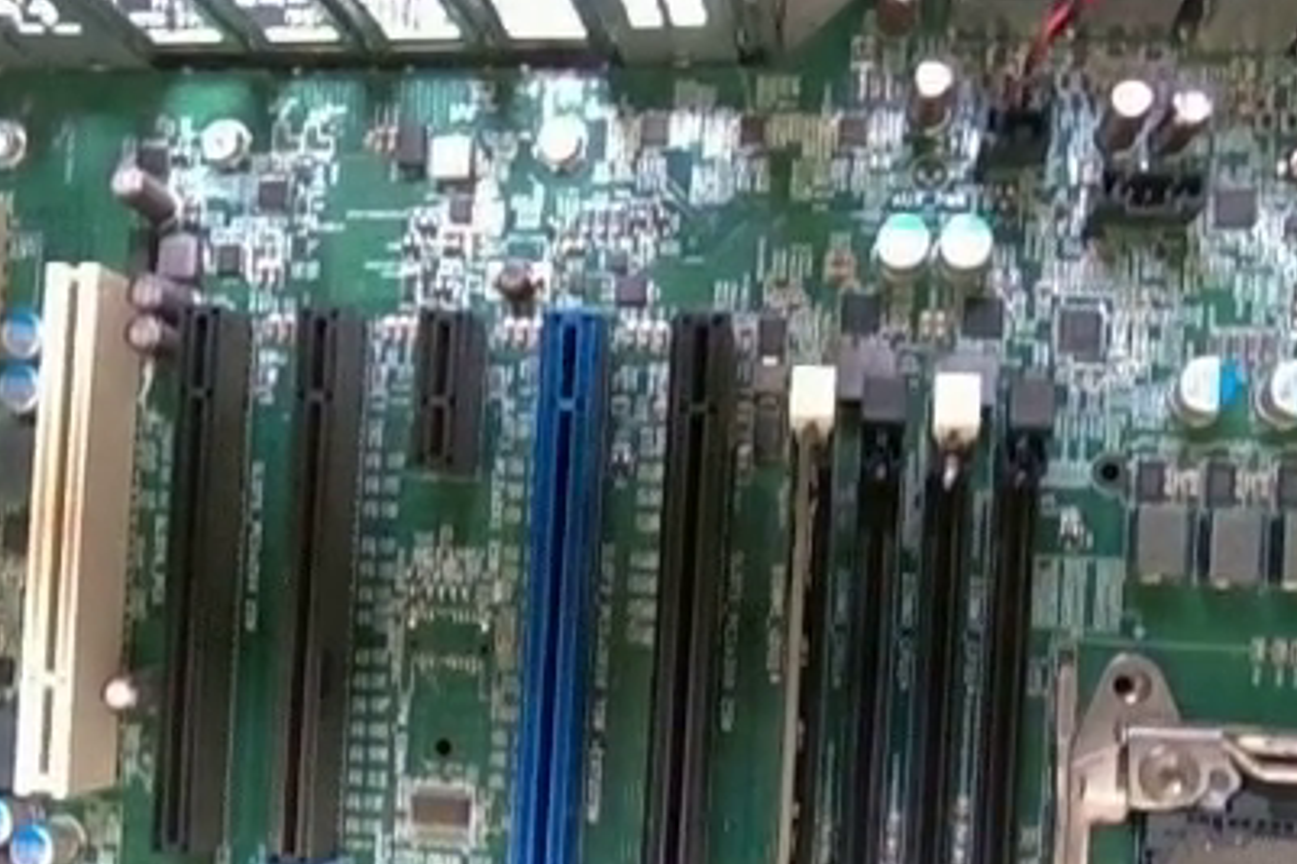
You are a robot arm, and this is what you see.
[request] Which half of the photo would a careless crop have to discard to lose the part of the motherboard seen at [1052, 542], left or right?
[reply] Right
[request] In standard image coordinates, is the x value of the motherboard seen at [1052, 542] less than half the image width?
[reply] No
